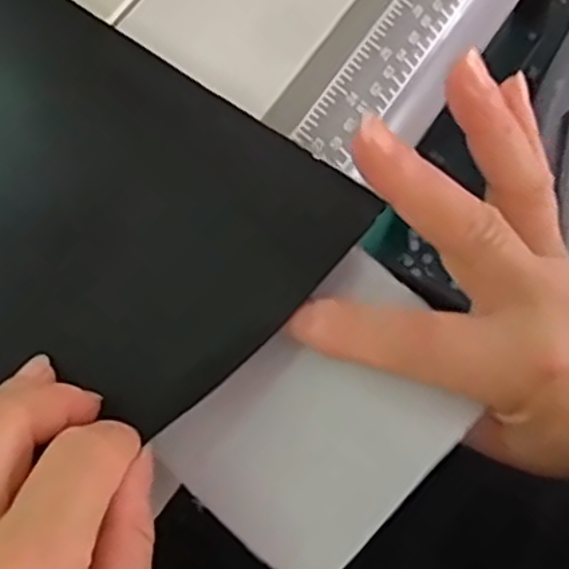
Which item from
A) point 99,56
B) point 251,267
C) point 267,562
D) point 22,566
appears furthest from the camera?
point 99,56

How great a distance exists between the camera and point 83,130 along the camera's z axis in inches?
11.61

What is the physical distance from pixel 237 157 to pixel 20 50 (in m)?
0.099

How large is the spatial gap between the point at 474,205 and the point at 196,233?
99 mm

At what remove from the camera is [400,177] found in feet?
0.729

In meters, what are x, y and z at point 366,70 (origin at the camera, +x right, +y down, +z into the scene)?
(0.033, -0.086, 0.319)

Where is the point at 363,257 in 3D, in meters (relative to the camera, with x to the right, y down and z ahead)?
(0.028, -0.009, 0.274)

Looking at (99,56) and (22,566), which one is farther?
(99,56)

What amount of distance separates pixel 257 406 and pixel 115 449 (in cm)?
5.4

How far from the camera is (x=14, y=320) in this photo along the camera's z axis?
0.264 m

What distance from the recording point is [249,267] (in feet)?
0.890

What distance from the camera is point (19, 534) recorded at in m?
0.177

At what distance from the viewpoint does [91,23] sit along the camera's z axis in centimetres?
31.0

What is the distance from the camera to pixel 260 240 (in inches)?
10.84

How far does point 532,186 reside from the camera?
0.244 m

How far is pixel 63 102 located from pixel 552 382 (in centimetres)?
20.3

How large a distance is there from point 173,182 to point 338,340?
3.49 inches

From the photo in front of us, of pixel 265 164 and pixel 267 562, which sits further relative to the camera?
pixel 265 164

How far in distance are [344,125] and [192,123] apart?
61mm

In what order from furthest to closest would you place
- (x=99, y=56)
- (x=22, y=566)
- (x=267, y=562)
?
(x=99, y=56) > (x=267, y=562) > (x=22, y=566)

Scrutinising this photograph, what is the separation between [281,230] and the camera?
27.5 cm

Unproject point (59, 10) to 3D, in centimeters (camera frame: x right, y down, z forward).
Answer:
(-8.9, -10.9, 31.3)

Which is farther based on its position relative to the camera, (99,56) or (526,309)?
(99,56)
